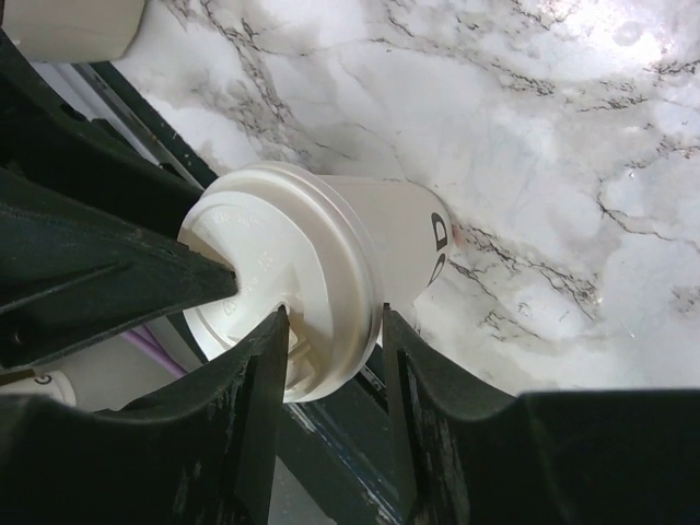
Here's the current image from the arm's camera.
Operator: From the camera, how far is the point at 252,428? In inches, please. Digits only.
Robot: 3.7
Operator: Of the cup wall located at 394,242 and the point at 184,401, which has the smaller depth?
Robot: point at 184,401
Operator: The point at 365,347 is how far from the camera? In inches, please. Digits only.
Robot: 5.9
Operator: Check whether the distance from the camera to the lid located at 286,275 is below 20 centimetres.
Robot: yep
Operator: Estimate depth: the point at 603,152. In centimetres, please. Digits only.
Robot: 18.6
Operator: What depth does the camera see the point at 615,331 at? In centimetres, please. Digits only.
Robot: 20.1
